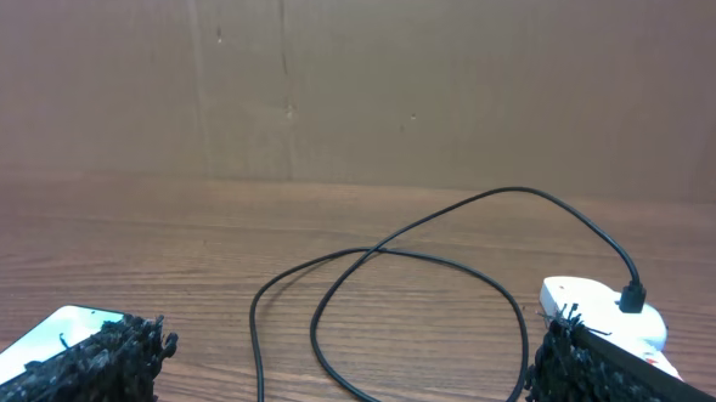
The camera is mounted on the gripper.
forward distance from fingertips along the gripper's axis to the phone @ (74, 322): 19.8 cm
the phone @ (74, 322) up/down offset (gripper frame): Down by 18.0 cm
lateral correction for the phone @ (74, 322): Left
